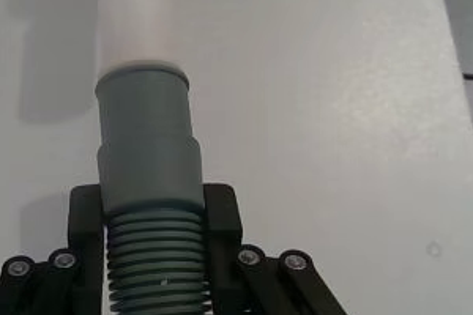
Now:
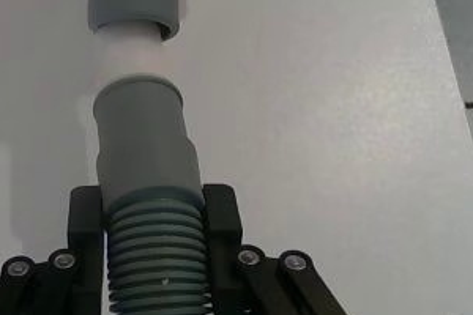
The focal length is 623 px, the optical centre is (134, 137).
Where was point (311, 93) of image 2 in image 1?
[297, 31]
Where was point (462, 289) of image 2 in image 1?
[440, 219]
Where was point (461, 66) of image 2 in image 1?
[472, 39]
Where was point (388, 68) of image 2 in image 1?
[375, 7]
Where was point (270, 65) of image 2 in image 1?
[258, 3]
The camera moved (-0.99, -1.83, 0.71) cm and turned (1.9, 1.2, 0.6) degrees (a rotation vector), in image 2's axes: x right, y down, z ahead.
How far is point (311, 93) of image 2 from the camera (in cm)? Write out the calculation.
Same point in image 1: (297, 31)
Lens distortion: small
With the camera's turn undone = (297, 31) rotated by (-1.9, -1.2, -0.6) degrees = (281, 51)
Shift in y = 51 − 93 = -42 px
Pixels from centre = 51 − 137 = -86 px
Depth = (focal length × move down − pixels from centre × move ahead) ÷ shift = (623 × (-1.83) − (-86) × 0.71) ÷ (-42) = (-1140.09 − (-61.06)) ÷ (-42) = -1079.03 ÷ (-42) = 25.7 cm
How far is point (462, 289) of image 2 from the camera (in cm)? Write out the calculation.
Same point in image 1: (440, 219)
Lens distortion: small
With the camera's turn undone = (440, 219) rotated by (-1.9, -1.2, -0.6) degrees = (426, 236)
Shift in y = 236 − 289 = -53 px
Pixels from centre = 236 − 137 = 99 px
Depth = (focal length × move down − pixels from centre × move ahead) ÷ shift = (623 × (-1.83) − 99 × 0.71) ÷ (-53) = (-1140.09 − 70.29) ÷ (-53) = -1210.38 ÷ (-53) = 22.8 cm
